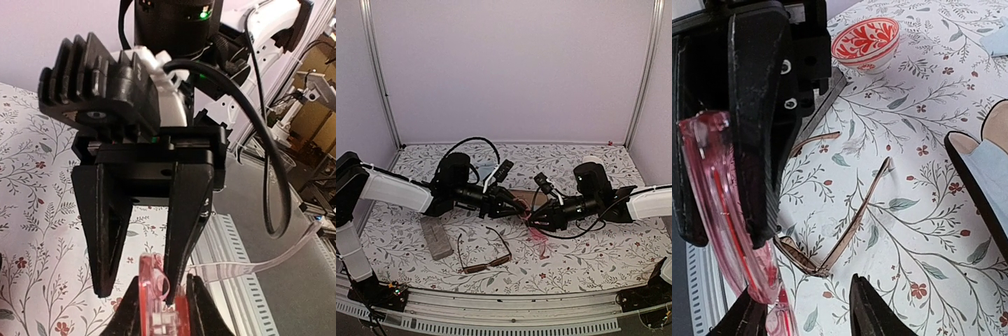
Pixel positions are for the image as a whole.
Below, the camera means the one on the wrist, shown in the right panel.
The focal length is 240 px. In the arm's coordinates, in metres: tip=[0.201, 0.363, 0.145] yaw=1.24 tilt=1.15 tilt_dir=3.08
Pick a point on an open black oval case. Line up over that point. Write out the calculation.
Open black oval case: at (993, 182)
Going straight down, the gripper lands at: (808, 288)
Gap right in the image ≈ 0.123 m
Gap up in the image ≈ 0.071 m
Image right, in the arm's axes = (cos(yaw), sin(yaw)) = (cos(1.24), sin(1.24)) = (0.325, 0.946)
Image up, in the arm's axes = (-sin(yaw), cos(yaw)) = (-0.946, 0.325)
Move = gap right × image right + gap up × image up = 0.123 × (0.325, 0.946) + 0.071 × (-0.946, 0.325) = (-0.027, 0.139) m
New position = tip + move = (0.201, 0.363) + (-0.027, 0.139) = (0.174, 0.502) m
Distance to move = √((-0.027)² + 0.139²) = 0.142 m
Lined up before moving (within 0.02 m)? 0.142 ≥ 0.02, so no
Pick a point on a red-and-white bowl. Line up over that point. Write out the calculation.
Red-and-white bowl: at (866, 40)
Going straight down, the gripper lands at: (808, 288)
Gap right in the image ≈ 0.065 m
Gap up in the image ≈ 0.369 m
Image right, in the arm's axes = (cos(yaw), sin(yaw)) = (cos(1.24), sin(1.24)) = (0.325, 0.946)
Image up, in the arm's axes = (-sin(yaw), cos(yaw)) = (-0.946, 0.325)
Move = gap right × image right + gap up × image up = 0.065 × (0.325, 0.946) + 0.369 × (-0.946, 0.325) = (-0.328, 0.181) m
New position = tip + move = (0.201, 0.363) + (-0.328, 0.181) = (-0.127, 0.544) m
Distance to move = √((-0.328)² + 0.181²) = 0.375 m
Lined up before moving (within 0.02 m)? 0.375 ≥ 0.02, so no
